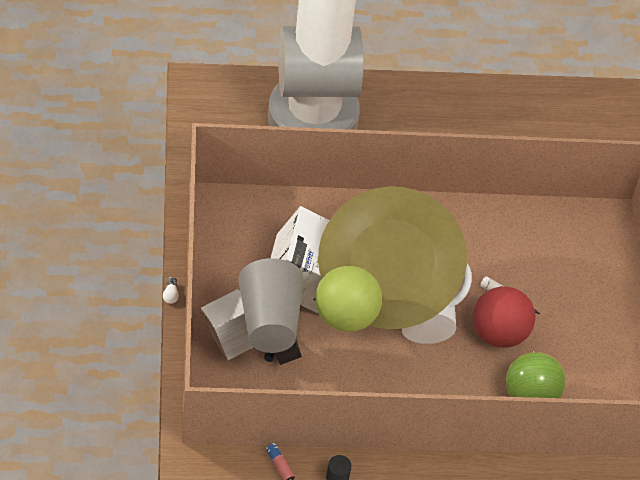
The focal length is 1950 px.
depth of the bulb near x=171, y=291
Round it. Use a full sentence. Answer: The photo places the bulb near x=171, y=291 at a depth of 2.5 m.
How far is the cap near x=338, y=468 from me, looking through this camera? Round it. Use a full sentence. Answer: In camera coordinates, the cap near x=338, y=468 has a depth of 2.3 m.
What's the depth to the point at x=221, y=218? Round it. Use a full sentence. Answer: The point at x=221, y=218 appears at a camera distance of 2.5 m.
